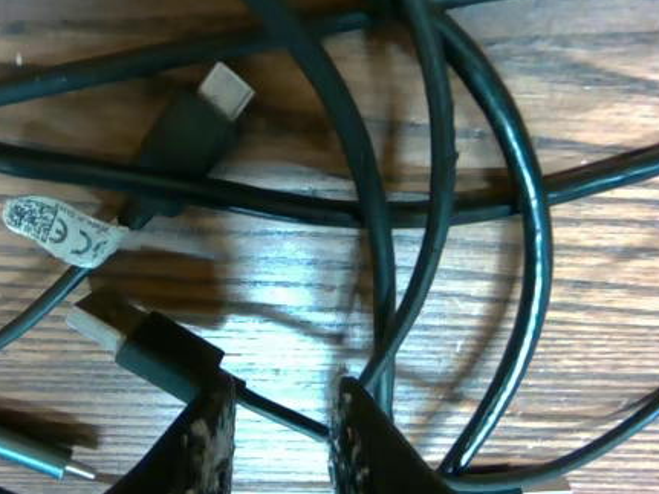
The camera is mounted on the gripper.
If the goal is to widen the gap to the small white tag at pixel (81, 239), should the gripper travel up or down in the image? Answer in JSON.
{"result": "down"}
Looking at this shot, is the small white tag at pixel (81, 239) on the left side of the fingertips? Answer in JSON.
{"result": true}
